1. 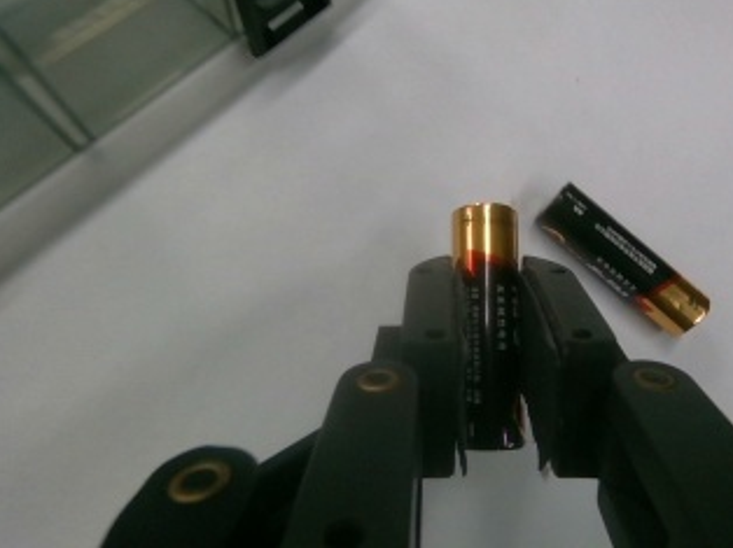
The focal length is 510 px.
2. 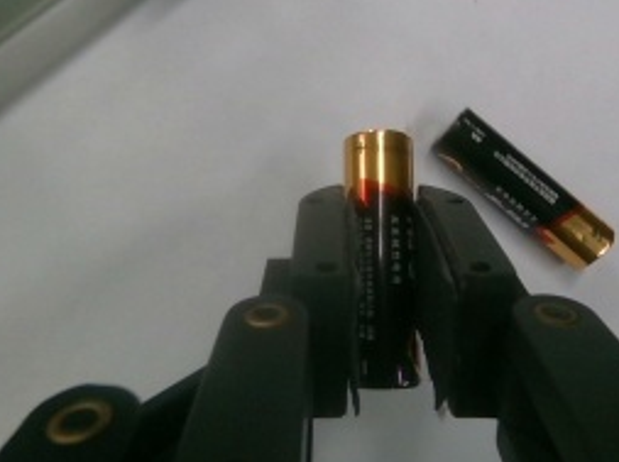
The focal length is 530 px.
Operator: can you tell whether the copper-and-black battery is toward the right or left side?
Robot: right
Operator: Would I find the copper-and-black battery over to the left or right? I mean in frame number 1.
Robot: right
